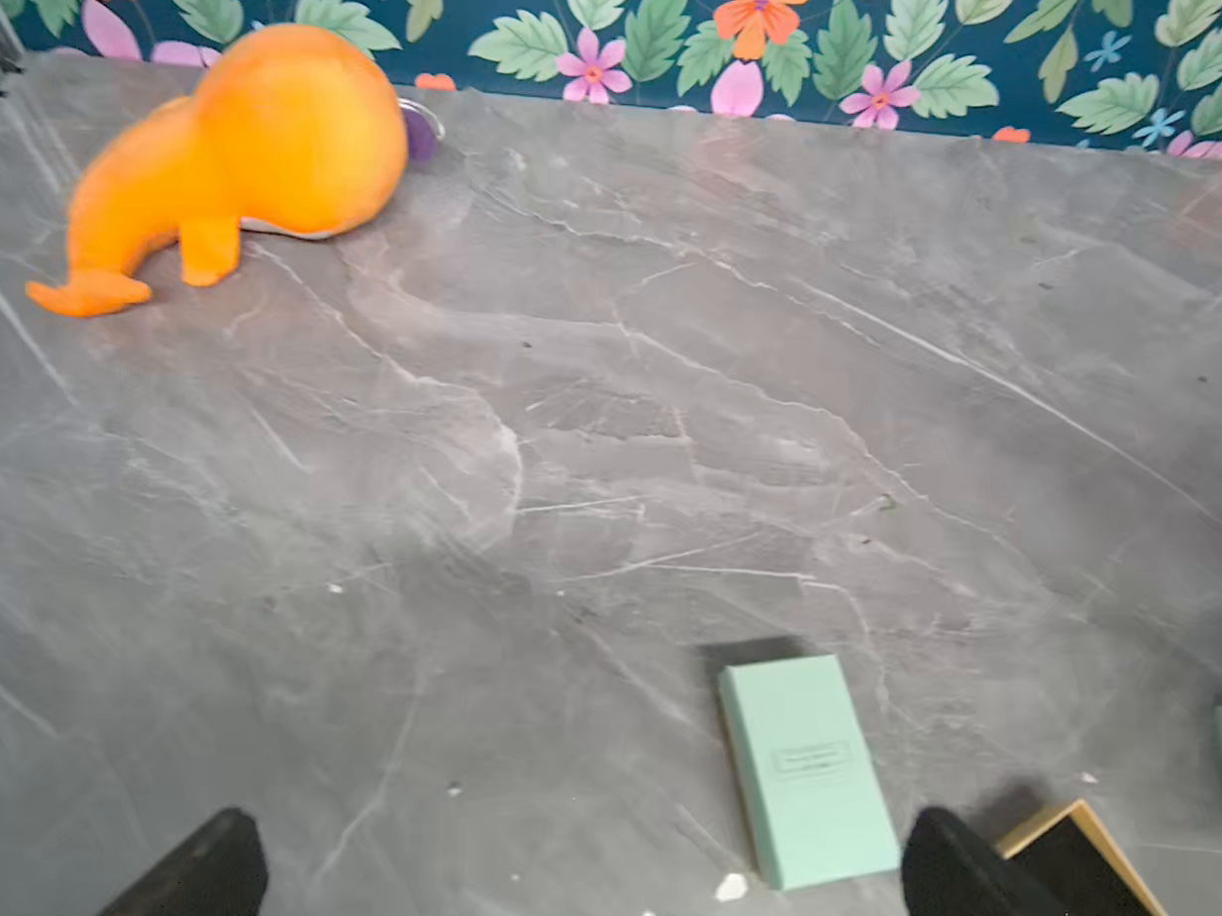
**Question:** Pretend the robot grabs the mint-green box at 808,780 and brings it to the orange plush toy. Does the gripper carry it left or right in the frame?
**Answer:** Left

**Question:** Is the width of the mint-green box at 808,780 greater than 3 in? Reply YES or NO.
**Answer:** NO

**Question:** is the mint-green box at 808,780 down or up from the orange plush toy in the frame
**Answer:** Down

